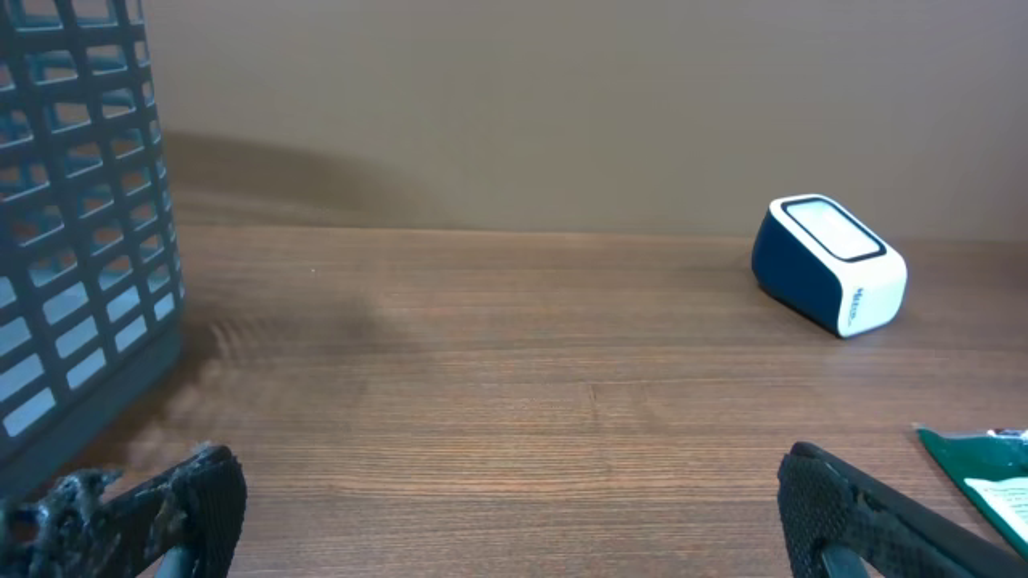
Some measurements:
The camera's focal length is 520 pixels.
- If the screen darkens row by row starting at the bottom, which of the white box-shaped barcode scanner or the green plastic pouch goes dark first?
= the green plastic pouch
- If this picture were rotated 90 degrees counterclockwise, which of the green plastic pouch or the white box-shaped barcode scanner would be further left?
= the white box-shaped barcode scanner
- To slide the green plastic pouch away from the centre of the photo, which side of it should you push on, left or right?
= left
